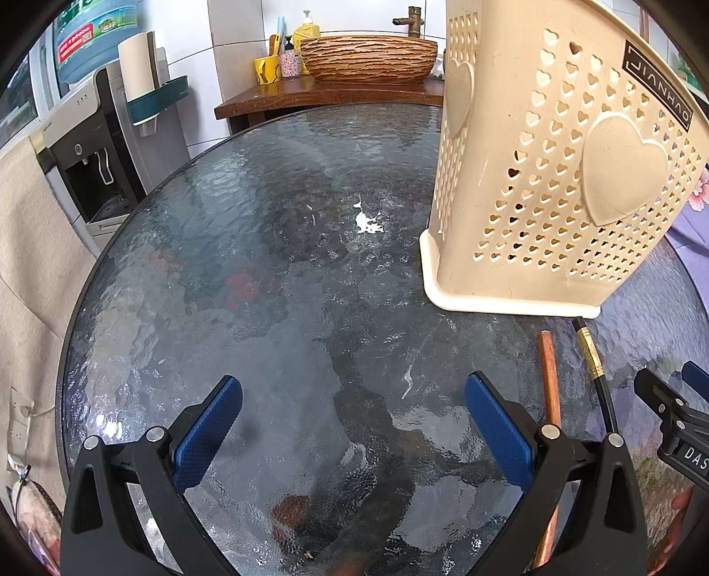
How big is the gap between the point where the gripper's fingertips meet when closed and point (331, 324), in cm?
2.4

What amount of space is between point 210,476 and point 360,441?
7.0 centimetres

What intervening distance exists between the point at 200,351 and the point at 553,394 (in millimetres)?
180

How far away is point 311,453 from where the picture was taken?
0.098 m

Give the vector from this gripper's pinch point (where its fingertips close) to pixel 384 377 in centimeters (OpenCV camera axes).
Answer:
(1.4, 0.1, -1.3)

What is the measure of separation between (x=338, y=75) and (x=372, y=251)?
624 millimetres

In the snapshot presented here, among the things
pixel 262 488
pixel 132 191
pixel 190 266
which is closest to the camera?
pixel 262 488

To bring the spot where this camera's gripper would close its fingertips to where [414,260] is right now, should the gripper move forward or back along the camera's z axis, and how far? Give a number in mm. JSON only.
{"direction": "forward", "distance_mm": 29}

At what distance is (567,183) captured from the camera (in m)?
0.072

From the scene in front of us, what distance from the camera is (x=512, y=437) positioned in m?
0.066

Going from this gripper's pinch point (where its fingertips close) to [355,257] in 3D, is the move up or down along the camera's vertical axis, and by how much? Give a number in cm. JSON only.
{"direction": "up", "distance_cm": 5.9}

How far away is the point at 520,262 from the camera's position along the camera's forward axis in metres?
0.108

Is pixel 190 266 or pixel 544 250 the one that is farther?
pixel 190 266

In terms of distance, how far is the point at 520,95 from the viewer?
52 millimetres

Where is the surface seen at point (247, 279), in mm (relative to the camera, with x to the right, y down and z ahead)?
(-64, -11, 153)

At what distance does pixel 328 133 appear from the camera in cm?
29.2

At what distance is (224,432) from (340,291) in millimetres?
92

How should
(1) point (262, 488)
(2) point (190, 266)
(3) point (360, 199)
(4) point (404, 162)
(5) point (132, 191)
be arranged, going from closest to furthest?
1. (1) point (262, 488)
2. (2) point (190, 266)
3. (3) point (360, 199)
4. (4) point (404, 162)
5. (5) point (132, 191)

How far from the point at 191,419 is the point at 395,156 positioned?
271 mm

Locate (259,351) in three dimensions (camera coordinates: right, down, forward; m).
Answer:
(-0.046, 0.026, 0.126)

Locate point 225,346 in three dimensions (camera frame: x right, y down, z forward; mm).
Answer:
(-66, 25, 127)

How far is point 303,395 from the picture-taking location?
4.46 inches

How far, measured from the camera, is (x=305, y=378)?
0.386 feet

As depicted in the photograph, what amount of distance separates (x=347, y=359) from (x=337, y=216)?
107 mm

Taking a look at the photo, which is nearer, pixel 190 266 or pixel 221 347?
pixel 221 347

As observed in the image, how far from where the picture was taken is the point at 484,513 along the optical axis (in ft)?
0.254

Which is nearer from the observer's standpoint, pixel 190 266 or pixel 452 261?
pixel 452 261
